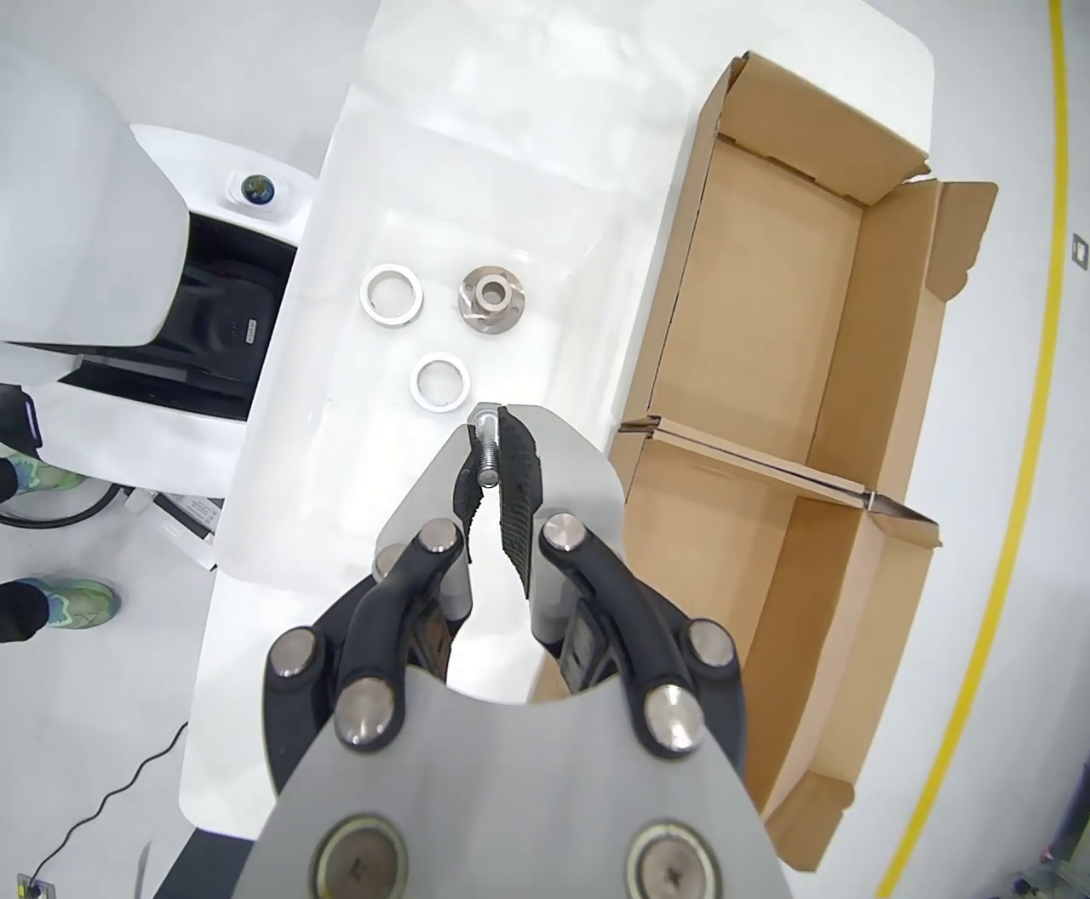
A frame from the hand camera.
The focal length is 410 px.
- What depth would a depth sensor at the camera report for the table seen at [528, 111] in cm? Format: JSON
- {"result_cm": 35.3}
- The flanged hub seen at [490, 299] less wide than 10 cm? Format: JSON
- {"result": true}
